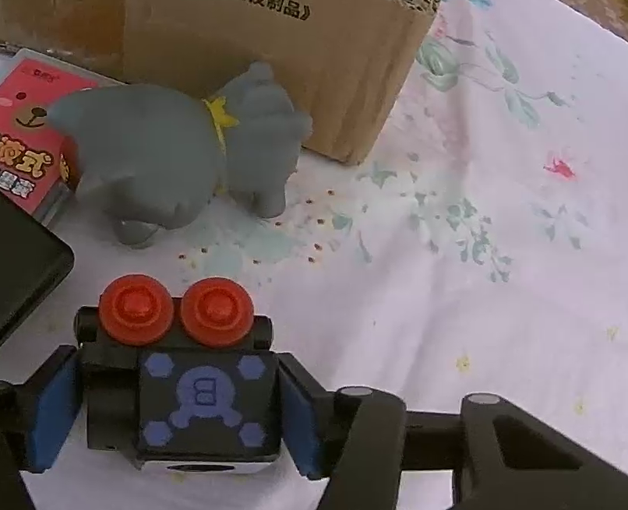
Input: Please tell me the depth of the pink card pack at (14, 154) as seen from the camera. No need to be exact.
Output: About 17 cm.
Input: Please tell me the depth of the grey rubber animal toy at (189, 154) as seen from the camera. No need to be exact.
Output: About 16 cm.
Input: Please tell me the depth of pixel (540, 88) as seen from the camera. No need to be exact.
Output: About 30 cm.
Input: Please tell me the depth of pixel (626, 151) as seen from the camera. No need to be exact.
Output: About 29 cm.
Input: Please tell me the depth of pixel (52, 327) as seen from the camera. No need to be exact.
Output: About 16 cm.
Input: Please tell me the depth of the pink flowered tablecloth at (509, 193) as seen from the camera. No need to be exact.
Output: About 24 cm.
